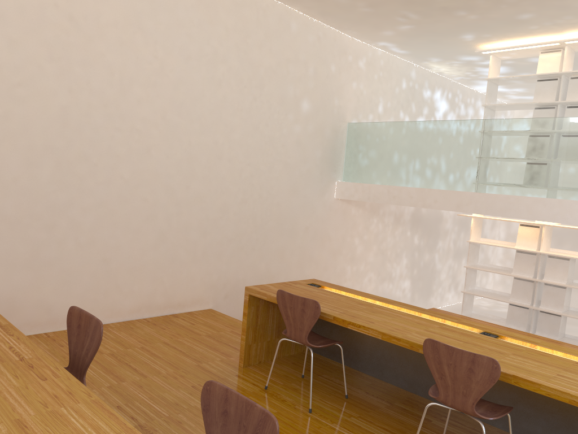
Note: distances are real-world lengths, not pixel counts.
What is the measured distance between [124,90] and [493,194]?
3666mm

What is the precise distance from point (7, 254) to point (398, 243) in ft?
17.8

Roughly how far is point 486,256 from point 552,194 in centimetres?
554

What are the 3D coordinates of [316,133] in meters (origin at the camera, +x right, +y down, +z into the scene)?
(0.34, -1.02, 6.14)

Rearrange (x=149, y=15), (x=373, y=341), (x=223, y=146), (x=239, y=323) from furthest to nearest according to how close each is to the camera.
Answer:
(x=223, y=146) → (x=239, y=323) → (x=149, y=15) → (x=373, y=341)

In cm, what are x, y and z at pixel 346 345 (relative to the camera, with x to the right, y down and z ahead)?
(46, 101, 395)

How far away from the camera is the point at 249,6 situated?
5.20 meters

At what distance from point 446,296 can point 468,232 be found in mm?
1281

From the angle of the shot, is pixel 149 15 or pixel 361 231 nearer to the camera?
pixel 149 15

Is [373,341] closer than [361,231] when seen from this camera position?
Yes

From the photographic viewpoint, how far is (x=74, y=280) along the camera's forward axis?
4238mm

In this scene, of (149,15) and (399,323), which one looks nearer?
(399,323)

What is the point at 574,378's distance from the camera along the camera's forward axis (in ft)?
7.72

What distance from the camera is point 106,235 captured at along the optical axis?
4.39 metres

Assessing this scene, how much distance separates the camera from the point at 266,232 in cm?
573

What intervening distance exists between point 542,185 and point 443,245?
4.00 meters

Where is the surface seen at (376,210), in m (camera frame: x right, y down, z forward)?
(1.25, -0.09, 7.19)

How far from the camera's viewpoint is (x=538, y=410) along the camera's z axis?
2935 millimetres

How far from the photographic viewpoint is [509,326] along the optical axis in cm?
613

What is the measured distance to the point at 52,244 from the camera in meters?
4.07

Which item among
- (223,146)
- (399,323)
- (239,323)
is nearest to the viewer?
(399,323)

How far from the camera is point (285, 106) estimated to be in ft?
18.8

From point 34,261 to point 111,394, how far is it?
1483mm
